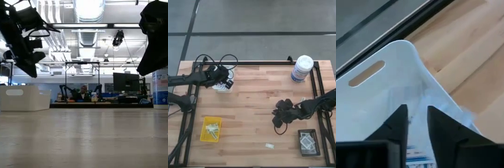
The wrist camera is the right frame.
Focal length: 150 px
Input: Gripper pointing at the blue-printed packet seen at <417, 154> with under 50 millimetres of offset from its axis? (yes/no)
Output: No.
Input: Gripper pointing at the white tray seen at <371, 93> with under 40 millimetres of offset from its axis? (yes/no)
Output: No.
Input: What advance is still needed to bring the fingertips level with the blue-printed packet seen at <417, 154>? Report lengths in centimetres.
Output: 6.6 centimetres.
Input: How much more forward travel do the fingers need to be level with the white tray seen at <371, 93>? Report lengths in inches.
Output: 4.9 inches.
